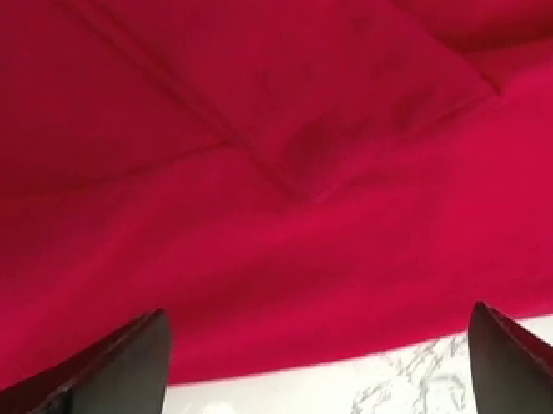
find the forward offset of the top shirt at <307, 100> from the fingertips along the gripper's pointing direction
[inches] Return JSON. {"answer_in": 2.8}
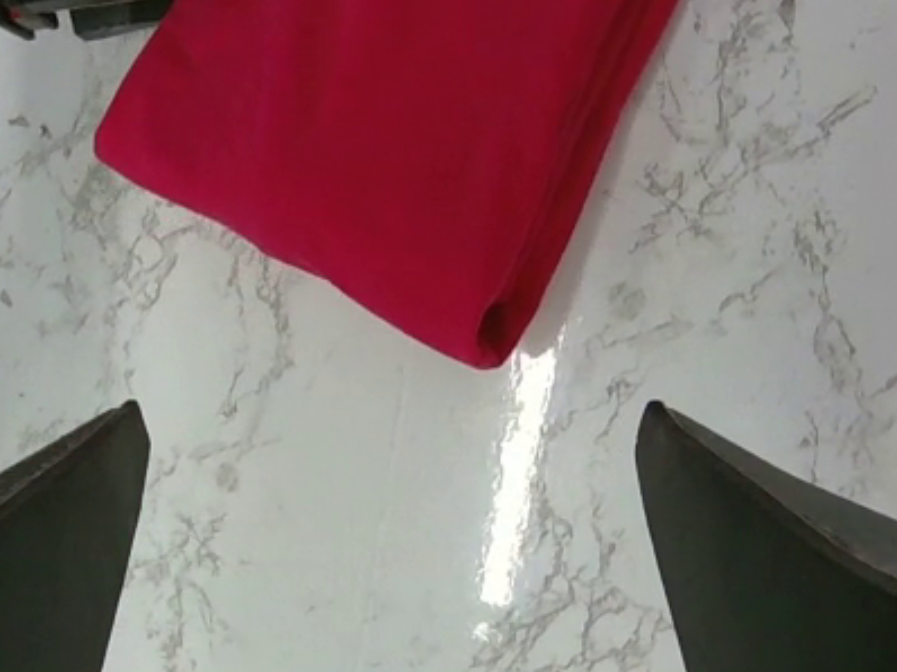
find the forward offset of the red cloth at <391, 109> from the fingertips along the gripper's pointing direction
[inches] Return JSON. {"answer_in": 6.6}
